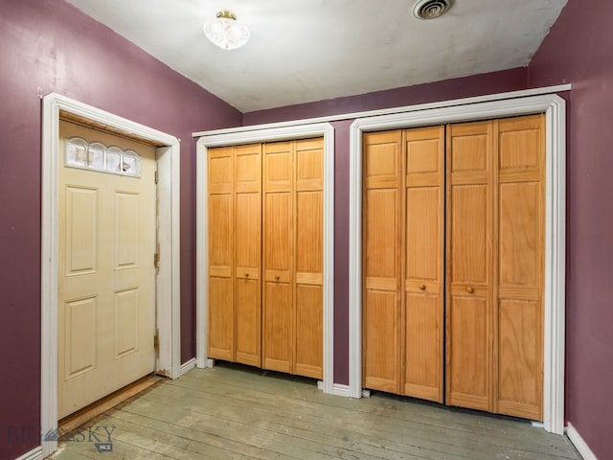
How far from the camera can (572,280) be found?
183 cm

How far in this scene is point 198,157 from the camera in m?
2.79

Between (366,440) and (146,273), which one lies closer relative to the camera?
(366,440)

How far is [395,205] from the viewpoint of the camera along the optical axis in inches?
89.6

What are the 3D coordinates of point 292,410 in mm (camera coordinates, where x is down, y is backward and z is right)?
(1290, -2166, -99)

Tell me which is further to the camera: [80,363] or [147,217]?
[147,217]

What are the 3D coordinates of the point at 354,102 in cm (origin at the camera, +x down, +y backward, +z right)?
(-136, -322, 51)

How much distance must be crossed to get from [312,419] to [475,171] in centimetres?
203

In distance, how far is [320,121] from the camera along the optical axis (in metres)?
2.41

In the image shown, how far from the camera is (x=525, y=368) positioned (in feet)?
6.50

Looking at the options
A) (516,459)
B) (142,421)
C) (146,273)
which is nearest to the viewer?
(516,459)

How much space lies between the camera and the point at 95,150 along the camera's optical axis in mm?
2148

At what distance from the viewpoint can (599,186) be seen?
155cm

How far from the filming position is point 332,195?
239 centimetres

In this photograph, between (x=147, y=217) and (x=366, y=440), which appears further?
(x=147, y=217)

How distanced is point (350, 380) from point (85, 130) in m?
2.62

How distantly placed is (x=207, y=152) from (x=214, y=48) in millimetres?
860

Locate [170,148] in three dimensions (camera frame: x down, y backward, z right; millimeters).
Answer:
(-697, -2580, -1161)

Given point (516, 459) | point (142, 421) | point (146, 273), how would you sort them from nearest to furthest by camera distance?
1. point (516, 459)
2. point (142, 421)
3. point (146, 273)

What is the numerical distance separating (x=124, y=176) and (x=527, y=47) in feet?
10.7

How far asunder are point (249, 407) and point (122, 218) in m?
1.72

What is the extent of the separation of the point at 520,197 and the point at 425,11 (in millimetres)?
1347

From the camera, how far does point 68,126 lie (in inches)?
77.9
